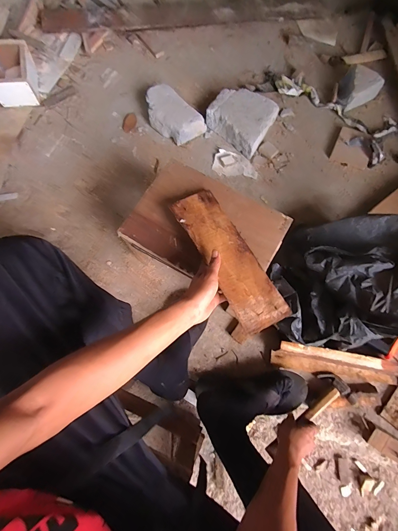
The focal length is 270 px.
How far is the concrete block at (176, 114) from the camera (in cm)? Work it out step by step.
Endpoints: (149, 87), (202, 135)
Real size ≈ 24.0 cm
Size in the image = √((202 − 149)² + (135 − 87)²) = 72 px
Distance from the camera = focal length × real size / size in the image = 270 × 24.0 / 72 = 90.0 cm
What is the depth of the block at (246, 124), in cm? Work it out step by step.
Endpoints: (209, 105), (263, 138)
Real size ≈ 21.3 cm
Size in the image = √((263 − 209)² + (138 − 105)²) = 63 px
Distance from the camera = focal length × real size / size in the image = 270 × 21.3 / 63 = 91.3 cm
